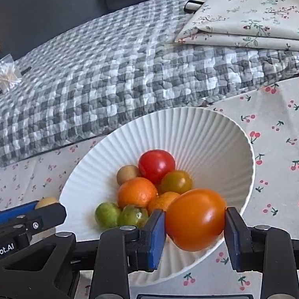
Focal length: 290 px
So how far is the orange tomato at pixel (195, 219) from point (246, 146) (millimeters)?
~151 millimeters
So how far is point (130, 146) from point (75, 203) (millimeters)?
~95 millimeters
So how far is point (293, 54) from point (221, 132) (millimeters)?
~157 millimeters
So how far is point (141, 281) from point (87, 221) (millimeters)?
~114 millimeters
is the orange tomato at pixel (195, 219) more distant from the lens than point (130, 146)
nope
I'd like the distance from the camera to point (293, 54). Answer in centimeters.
~33.4 centimeters
